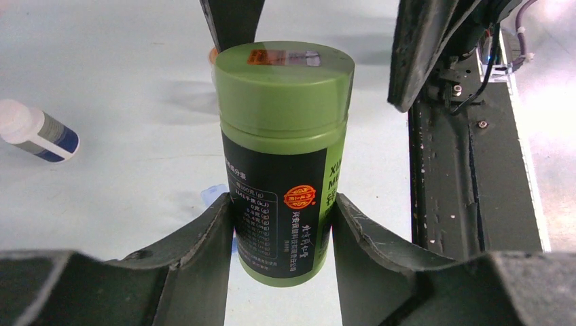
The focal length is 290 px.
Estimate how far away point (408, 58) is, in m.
0.08
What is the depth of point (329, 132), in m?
0.10
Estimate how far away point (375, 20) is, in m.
0.46
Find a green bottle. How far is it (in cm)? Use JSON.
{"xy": [282, 79], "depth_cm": 8.7}
